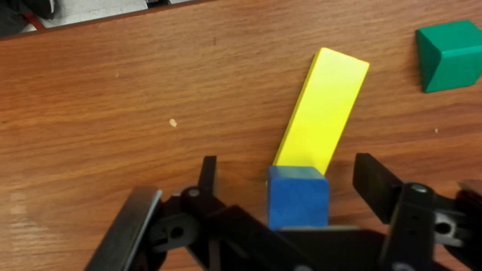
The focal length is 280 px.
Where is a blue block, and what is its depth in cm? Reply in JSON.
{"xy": [298, 203], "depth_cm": 14.4}
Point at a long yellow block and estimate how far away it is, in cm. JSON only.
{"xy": [323, 113], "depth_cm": 17.2}
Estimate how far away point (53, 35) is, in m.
0.189
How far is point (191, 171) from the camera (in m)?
0.193
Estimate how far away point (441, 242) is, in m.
0.118
